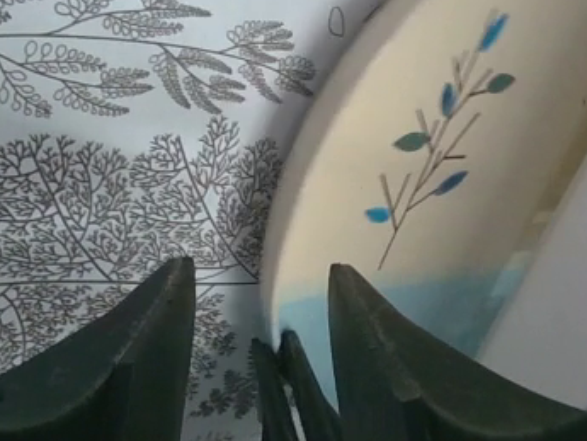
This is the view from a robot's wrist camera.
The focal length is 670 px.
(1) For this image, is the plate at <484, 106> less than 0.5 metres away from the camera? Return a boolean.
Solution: True
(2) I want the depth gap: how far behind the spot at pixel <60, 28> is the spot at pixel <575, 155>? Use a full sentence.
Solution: Taking the spot at pixel <60, 28> as the reference, the spot at pixel <575, 155> is farther away by 0.134 metres.
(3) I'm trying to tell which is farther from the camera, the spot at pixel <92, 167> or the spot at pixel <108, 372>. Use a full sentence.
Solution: Ranking the spot at pixel <92, 167> and the spot at pixel <108, 372> by depth, the farther comes out as the spot at pixel <92, 167>.
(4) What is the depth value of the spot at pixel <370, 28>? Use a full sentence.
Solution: The spot at pixel <370, 28> appears at a camera distance of 0.179 metres.
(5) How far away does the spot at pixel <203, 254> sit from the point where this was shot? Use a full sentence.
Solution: The spot at pixel <203, 254> sits 0.194 metres from the camera.
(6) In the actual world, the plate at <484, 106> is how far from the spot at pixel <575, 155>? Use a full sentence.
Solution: Taking depth into account, the plate at <484, 106> and the spot at pixel <575, 155> are 0.069 metres apart.
